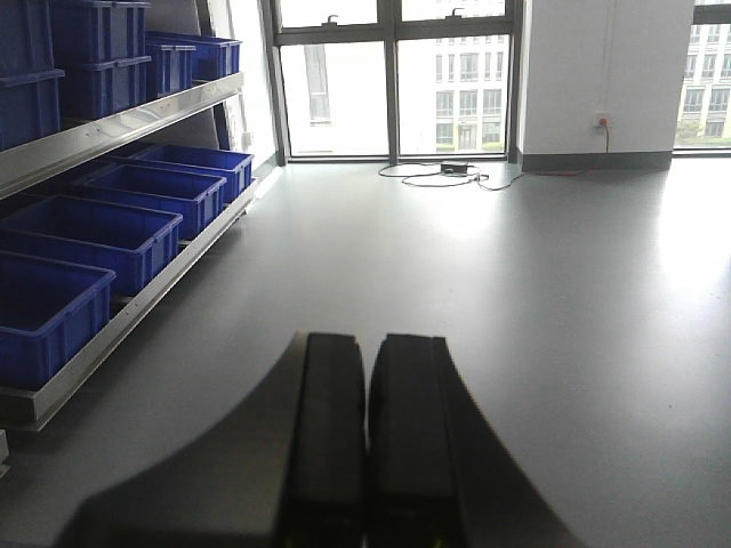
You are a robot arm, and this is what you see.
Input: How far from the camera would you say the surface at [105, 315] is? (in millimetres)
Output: The depth is 1588mm.
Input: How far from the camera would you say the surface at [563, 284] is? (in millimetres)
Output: The depth is 2115mm.
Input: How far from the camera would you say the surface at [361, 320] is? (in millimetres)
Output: The depth is 1968mm.
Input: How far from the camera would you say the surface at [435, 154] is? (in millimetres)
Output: The depth is 3978mm.
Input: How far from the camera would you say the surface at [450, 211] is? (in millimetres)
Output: The depth is 2974mm.
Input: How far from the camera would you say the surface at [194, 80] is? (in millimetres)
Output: The depth is 2501mm.
